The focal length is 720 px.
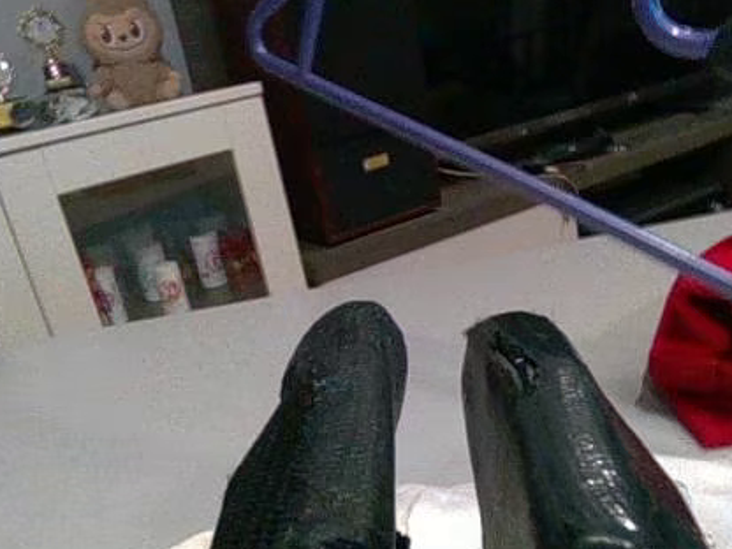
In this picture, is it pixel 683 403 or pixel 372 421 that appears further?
pixel 683 403

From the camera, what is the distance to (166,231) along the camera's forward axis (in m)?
1.14

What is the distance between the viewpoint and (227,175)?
3.575 ft

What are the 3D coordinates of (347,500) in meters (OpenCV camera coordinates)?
(-0.002, 0.020, 0.062)

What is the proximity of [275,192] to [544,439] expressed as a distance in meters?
1.07

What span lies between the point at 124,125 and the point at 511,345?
0.98 m

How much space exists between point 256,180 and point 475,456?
40.67 inches

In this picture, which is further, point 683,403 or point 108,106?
point 108,106

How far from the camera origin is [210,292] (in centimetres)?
118.3

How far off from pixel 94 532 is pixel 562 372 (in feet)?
1.14

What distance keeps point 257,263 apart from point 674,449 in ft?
2.87

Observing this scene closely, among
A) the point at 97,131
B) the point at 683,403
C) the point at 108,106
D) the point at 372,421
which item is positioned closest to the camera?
the point at 372,421

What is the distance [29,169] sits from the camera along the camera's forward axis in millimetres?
937

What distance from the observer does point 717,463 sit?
0.973ft

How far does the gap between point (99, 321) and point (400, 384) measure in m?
1.00

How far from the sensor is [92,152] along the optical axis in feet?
3.19

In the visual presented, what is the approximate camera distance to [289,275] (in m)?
1.16

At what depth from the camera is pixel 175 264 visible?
113.4 cm

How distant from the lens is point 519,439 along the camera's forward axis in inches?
2.74

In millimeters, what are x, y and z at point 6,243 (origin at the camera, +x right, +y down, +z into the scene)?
(-473, -40, 938)

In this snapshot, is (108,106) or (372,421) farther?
(108,106)

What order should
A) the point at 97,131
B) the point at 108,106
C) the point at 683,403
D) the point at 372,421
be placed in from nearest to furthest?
the point at 372,421 < the point at 683,403 < the point at 97,131 < the point at 108,106

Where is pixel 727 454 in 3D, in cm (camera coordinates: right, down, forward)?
(16.5, 8.2, 31.9)
